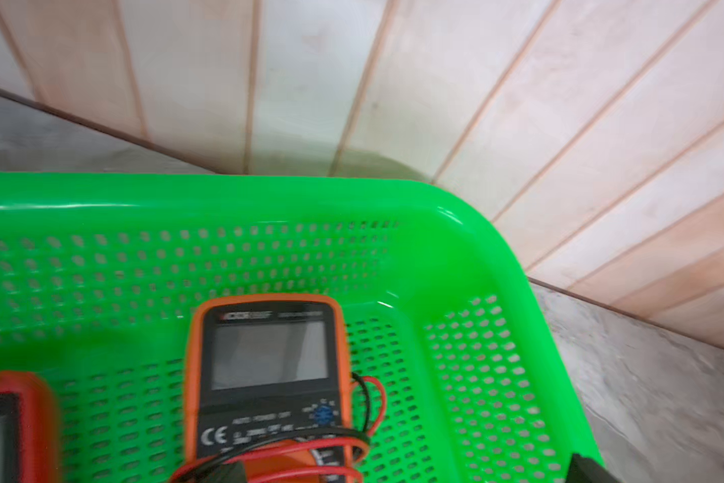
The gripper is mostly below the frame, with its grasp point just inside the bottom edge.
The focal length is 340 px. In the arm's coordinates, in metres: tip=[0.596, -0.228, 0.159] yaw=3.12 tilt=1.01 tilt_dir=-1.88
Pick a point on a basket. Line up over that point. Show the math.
Basket: at (244, 192)
Where the gripper would land: (336, 472)
Offset right in the image ≈ -0.061 m
Offset up in the image ≈ 0.105 m
Image right, in the arm's axes = (cos(yaw), sin(yaw)) = (cos(3.12), sin(3.12)) = (-1.000, 0.022)
Image up, in the arm's axes = (-sin(yaw), cos(yaw)) = (-0.022, -1.000)
Move = offset right × image right + offset up × image up = -0.061 × (-1.000, 0.022) + 0.105 × (-0.022, -1.000) = (0.059, -0.106) m
Goal = tip + move = (0.596, -0.228) + (0.059, -0.106) = (0.655, -0.334) m
Distance to move = √(0.059² + (-0.106)²) = 0.121 m
Already lined up (within 0.02 m)? 0.121 ≥ 0.02, so no
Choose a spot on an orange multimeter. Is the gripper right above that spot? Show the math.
Orange multimeter: at (271, 391)
Where the gripper would land: (336, 472)
Offset right in the image ≈ -0.034 m
Offset up in the image ≈ 0.034 m
Image right, in the arm's axes = (cos(yaw), sin(yaw)) = (cos(3.12), sin(3.12)) = (-1.000, 0.022)
Image up, in the arm's axes = (-sin(yaw), cos(yaw)) = (-0.022, -1.000)
Move = offset right × image right + offset up × image up = -0.034 × (-1.000, 0.022) + 0.034 × (-0.022, -1.000) = (0.033, -0.035) m
Goal = tip + move = (0.596, -0.228) + (0.033, -0.035) = (0.629, -0.263) m
Distance to move = √(0.033² + (-0.035)²) = 0.048 m
Lined up (within 0.02 m)? 0.048 ≥ 0.02, so no
